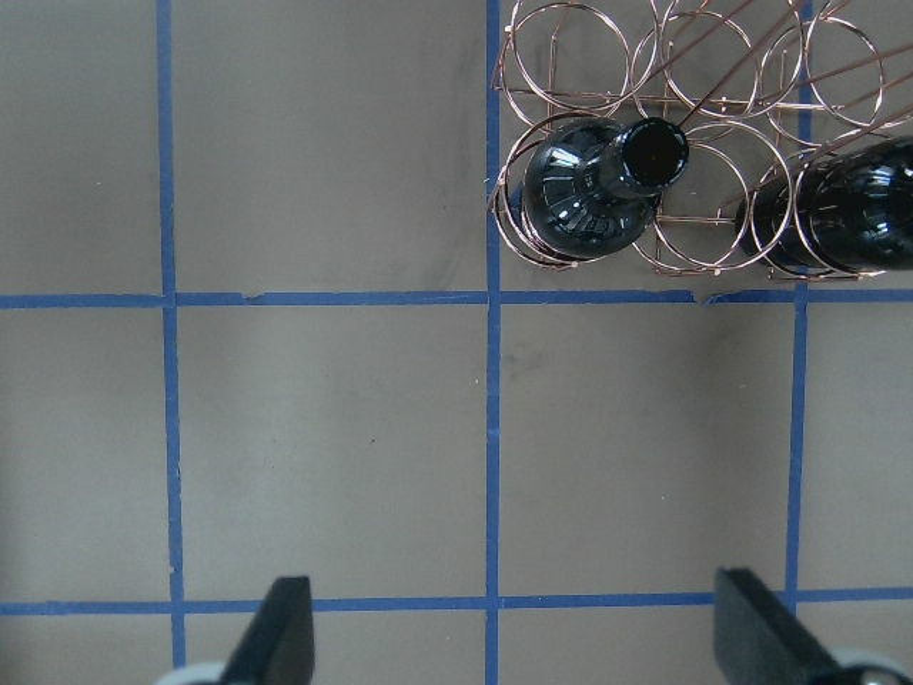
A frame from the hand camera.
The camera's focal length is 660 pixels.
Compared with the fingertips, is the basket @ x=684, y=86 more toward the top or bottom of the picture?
top
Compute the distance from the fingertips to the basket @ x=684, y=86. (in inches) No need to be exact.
18 inches
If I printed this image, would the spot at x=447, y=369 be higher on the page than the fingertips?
yes
